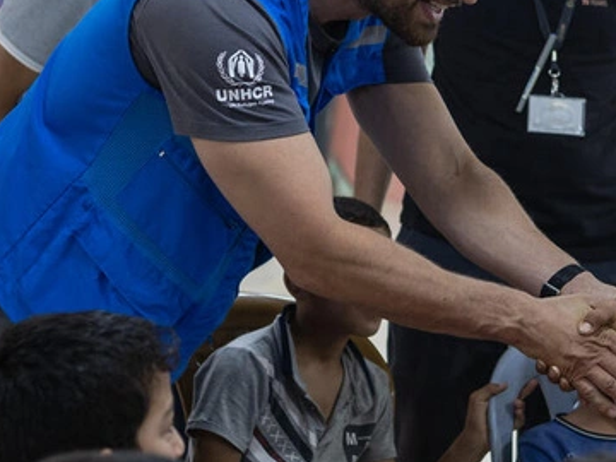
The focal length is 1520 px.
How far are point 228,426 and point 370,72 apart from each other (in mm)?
621

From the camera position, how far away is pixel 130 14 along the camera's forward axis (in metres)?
1.98

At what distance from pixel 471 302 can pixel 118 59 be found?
1.88ft

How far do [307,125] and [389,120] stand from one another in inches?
17.1

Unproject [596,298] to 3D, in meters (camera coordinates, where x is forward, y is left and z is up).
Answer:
(2.31, -0.44, -0.10)

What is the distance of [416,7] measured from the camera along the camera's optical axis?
204cm

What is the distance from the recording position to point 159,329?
1.99 metres

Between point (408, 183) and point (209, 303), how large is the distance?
528 mm

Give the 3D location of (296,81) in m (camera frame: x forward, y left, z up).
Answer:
(2.05, 0.01, 0.20)

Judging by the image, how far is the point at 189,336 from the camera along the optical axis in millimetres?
2175

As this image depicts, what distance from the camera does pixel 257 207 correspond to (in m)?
1.94

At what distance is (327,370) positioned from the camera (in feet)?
8.65

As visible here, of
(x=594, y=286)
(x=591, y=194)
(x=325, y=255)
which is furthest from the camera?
(x=591, y=194)

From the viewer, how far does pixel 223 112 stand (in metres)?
1.89

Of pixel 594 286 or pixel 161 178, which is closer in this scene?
pixel 161 178

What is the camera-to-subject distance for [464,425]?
110 inches

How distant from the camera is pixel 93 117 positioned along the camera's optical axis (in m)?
2.01

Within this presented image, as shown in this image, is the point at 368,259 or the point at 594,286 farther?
the point at 594,286

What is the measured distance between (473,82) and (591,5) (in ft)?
0.89

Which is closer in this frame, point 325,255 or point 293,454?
point 325,255

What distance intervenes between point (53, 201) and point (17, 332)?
0.98 feet

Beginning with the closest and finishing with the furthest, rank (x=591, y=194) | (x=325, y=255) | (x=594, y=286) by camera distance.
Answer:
1. (x=325, y=255)
2. (x=594, y=286)
3. (x=591, y=194)

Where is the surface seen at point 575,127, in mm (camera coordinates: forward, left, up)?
(2901, -515, 199)
